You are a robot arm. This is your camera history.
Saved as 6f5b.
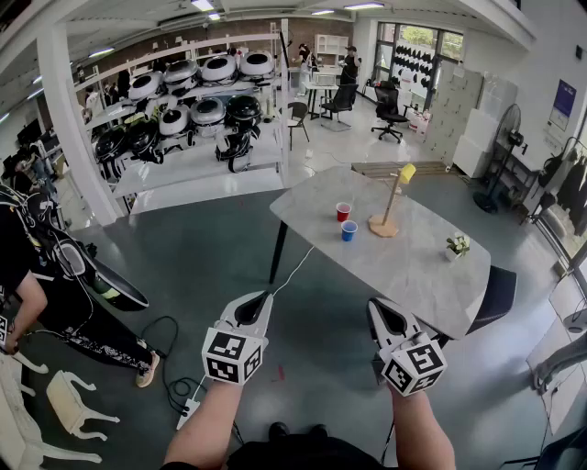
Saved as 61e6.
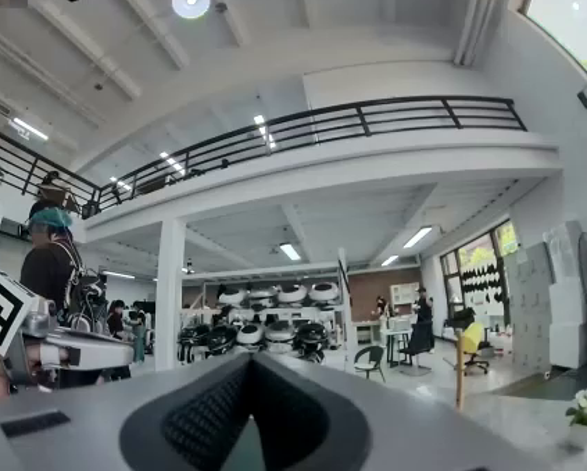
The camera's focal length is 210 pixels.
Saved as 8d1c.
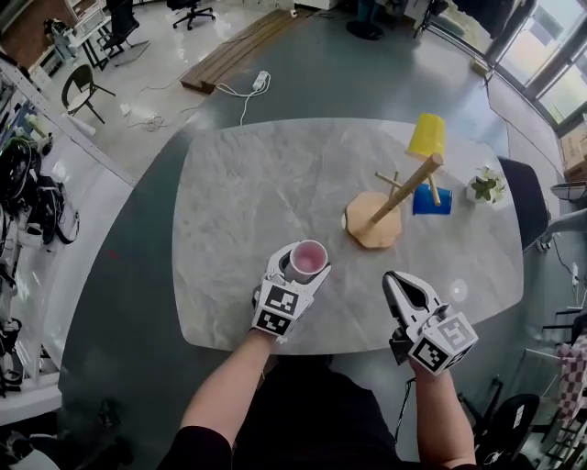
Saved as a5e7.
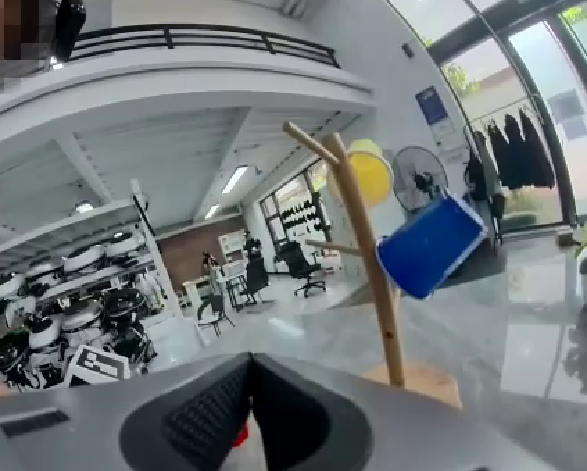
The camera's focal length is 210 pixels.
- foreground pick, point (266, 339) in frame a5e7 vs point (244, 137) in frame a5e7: Point (266, 339) in frame a5e7.
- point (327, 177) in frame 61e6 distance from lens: 221 cm.
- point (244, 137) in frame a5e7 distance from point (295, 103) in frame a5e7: 117 cm.
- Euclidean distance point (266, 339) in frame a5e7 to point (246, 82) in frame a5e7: 216 cm.
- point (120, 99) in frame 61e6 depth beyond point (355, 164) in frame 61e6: 137 cm.
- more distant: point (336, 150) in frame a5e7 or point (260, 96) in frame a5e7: Point (260, 96) in frame a5e7.
